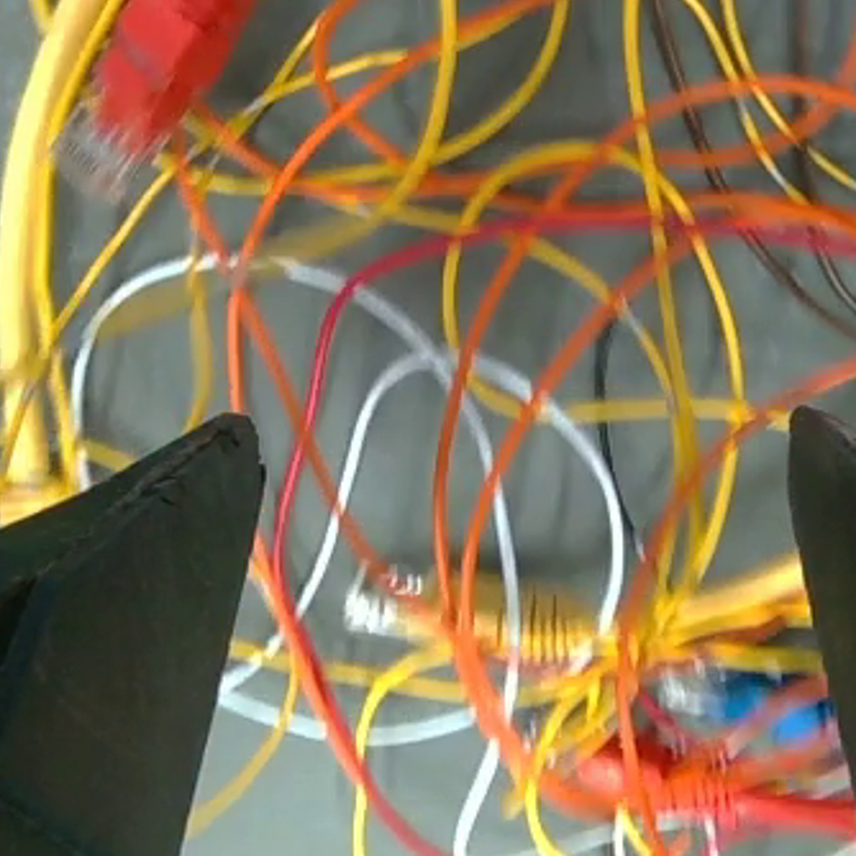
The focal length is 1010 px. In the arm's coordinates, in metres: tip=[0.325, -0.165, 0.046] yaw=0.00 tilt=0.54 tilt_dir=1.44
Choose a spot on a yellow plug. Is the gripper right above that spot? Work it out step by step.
Yellow plug: at (552, 631)
Going straight down, the gripper lands at: (509, 368)
Gap right in the picture: about 0.007 m
Gap up in the picture: about -0.052 m
Picture right, in the arm's axes = (cos(yaw), sin(yaw)) = (cos(0.00), sin(0.00)) = (1.000, 0.000)
Picture up, in the arm's axes = (-sin(yaw), cos(yaw)) = (0.000, 1.000)
Move = gap right * picture right + gap up * picture up = 0.007 * (1.000, 0.000) + (-0.052) * (0.000, 1.000) = (0.007, -0.052) m
Goal = tip + move = (0.325, -0.165) + (0.007, -0.052) = (0.332, -0.217) m
Distance to move = sqrt(0.007^2 + (-0.052)^2) = 0.052 m
Lined up (within 0.02 m)? 0.052 >= 0.02, so no
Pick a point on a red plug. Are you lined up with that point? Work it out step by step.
Red plug: at (167, 14)
Going straight down, the gripper lands at: (509, 368)
Gap right in the picture: about -0.045 m
Gap up in the picture: about 0.061 m
Picture right, in the arm's axes = (cos(yaw), sin(yaw)) = (cos(0.00), sin(0.00)) = (1.000, 0.000)
Picture up, in the arm's axes = (-sin(yaw), cos(yaw)) = (0.000, 1.000)
Move = gap right * picture right + gap up * picture up = -0.045 * (1.000, 0.000) + 0.061 * (0.000, 1.000) = (-0.045, 0.061) m
Goal = tip + move = (0.325, -0.165) + (-0.045, 0.061) = (0.280, -0.104) m
Distance to move = sqrt((-0.045)^2 + 0.061^2) = 0.076 m
Lined up (within 0.02 m)? 0.076 >= 0.02, so no
